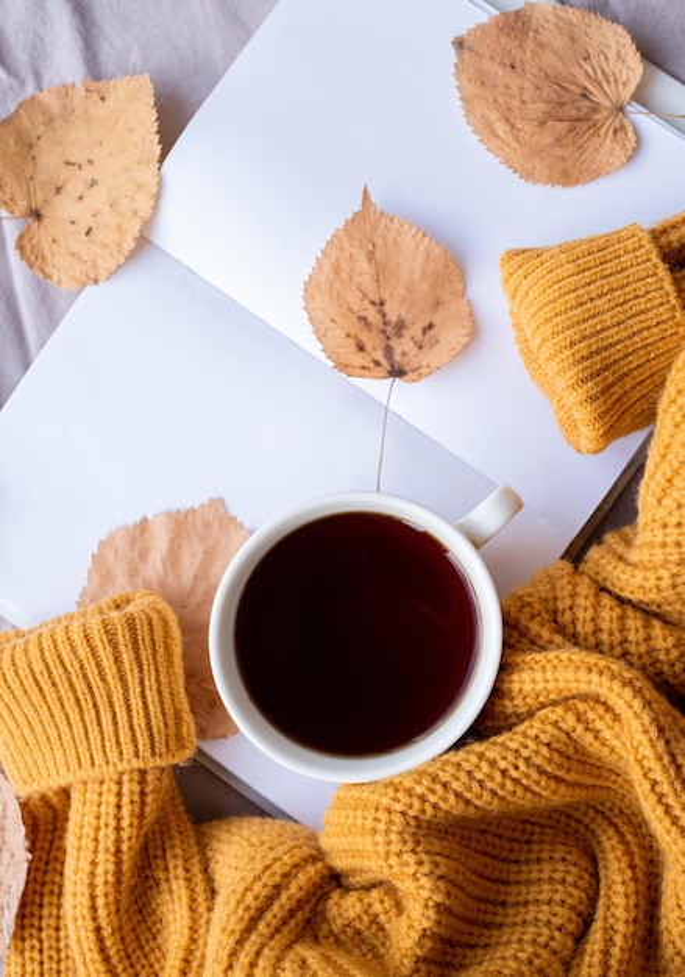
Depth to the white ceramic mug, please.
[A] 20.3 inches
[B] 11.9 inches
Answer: A
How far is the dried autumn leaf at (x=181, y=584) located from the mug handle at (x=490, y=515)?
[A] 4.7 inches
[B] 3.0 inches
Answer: A
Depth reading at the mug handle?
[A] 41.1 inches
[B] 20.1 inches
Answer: B
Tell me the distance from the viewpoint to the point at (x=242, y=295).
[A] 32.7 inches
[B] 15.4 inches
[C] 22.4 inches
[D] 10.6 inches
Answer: C
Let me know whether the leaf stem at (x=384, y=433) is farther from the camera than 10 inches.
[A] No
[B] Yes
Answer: B
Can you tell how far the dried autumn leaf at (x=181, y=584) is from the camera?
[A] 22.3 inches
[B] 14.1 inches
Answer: A
